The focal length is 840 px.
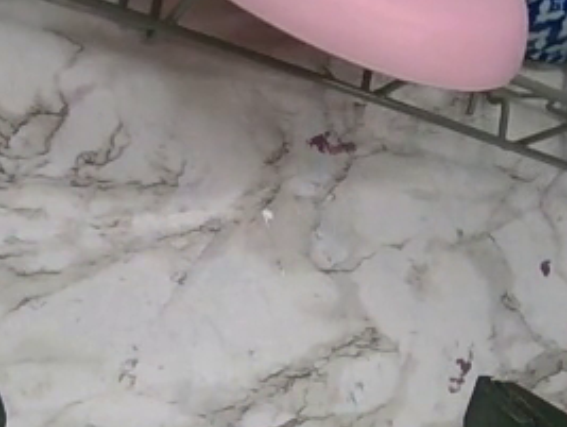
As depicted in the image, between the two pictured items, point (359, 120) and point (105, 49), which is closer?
point (105, 49)

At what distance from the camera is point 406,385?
1.338ft

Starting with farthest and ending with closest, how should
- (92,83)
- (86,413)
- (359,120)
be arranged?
(359,120)
(92,83)
(86,413)

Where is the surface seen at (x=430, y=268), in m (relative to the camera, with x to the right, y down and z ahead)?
(0.075, 0.029, 0.426)

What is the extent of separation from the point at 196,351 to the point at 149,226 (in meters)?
0.058

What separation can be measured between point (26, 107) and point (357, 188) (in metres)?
0.160

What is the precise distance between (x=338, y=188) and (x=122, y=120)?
0.360ft

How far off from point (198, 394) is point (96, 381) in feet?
0.150

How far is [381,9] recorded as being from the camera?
278 millimetres

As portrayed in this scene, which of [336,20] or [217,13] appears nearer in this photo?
[336,20]

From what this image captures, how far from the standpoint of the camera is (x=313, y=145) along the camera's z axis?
1.329 ft

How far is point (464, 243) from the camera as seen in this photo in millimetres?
438

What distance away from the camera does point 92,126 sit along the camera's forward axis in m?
0.356

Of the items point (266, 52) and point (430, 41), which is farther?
point (266, 52)

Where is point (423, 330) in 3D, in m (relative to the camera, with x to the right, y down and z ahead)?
(0.071, 0.059, 0.418)

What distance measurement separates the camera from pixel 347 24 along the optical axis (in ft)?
0.903

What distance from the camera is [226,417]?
0.362 metres

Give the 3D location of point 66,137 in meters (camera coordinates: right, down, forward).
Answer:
(-0.090, -0.031, 0.350)

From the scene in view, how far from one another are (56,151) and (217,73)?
84 mm

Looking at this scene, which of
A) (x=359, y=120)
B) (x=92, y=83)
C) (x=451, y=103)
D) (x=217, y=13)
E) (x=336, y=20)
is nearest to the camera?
(x=336, y=20)

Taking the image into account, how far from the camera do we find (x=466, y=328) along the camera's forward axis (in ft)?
1.411

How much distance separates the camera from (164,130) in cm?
37.1
